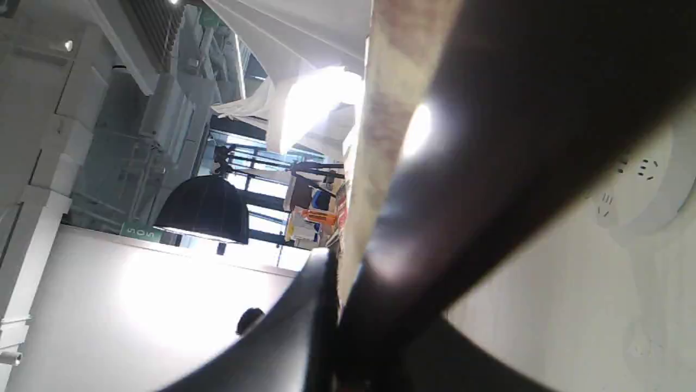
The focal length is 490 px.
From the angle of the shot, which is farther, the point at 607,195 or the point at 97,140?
the point at 97,140

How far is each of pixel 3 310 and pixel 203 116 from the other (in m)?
2.868

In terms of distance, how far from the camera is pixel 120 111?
467.2 cm

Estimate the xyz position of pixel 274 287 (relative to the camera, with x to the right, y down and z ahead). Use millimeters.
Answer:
(-630, 1008, 4072)

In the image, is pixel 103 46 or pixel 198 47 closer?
pixel 103 46

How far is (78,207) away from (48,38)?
59.50 inches

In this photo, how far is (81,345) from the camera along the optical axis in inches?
142.22

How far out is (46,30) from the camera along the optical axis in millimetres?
3744

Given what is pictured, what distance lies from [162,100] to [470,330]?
4.935m

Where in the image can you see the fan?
[489,136]

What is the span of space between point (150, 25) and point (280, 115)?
4.724 metres

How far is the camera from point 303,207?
11.456ft

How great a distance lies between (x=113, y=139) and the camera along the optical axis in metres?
4.698

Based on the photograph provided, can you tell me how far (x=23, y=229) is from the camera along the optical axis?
139.28 inches

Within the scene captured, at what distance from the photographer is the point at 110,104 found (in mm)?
4482

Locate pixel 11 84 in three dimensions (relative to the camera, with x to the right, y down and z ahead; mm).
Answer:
(-2515, -608, 3656)

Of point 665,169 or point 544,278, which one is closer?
point 665,169

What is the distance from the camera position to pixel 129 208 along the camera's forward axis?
4.861m
